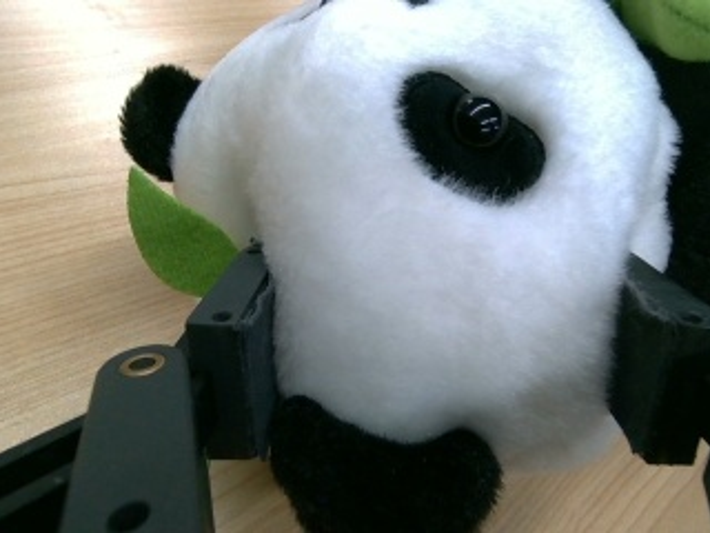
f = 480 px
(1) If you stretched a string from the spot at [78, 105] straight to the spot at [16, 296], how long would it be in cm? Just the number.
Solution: 9.0
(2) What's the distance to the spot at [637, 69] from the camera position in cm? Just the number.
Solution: 7.5
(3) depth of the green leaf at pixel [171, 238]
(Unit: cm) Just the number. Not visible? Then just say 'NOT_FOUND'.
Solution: 11.0
